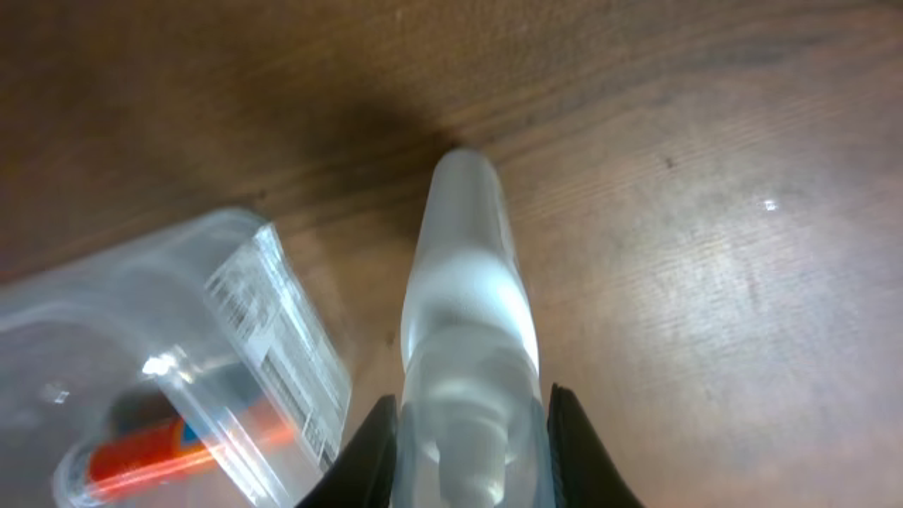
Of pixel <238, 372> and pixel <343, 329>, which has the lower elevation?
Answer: Pixel <343, 329>.
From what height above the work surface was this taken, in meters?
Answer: Approx. 0.19 m.
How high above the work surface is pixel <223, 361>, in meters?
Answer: Approx. 0.08 m.
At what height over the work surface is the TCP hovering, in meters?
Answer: Approx. 0.12 m.
